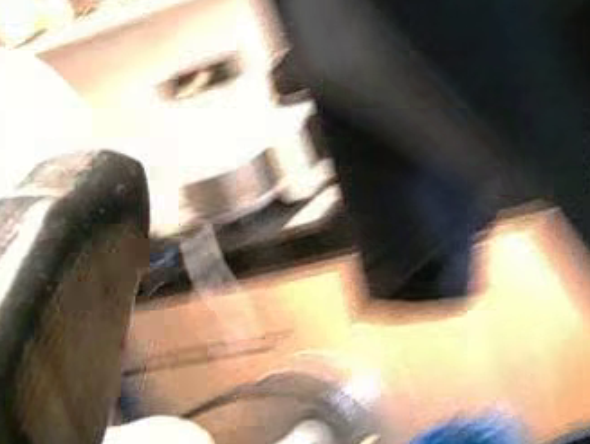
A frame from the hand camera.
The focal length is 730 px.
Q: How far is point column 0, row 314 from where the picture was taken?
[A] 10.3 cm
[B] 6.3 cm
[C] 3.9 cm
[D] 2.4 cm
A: [B]
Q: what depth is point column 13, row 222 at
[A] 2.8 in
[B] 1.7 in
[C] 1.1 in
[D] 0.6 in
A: [A]
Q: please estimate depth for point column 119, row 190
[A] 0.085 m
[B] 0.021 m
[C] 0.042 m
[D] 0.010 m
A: [A]
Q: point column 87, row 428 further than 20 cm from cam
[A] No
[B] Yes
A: [A]
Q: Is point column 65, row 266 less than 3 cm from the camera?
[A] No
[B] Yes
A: [A]
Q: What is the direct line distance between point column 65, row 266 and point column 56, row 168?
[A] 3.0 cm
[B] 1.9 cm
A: [B]
